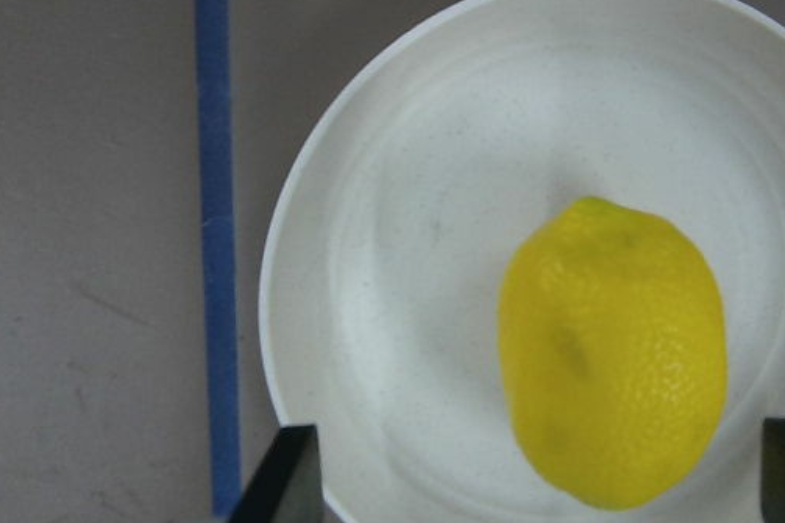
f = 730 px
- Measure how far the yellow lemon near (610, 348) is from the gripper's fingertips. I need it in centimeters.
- 3.1 centimeters
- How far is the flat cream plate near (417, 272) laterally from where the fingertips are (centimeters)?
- left by 3.3 centimeters
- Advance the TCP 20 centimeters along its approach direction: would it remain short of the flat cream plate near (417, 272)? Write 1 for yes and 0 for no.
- 0
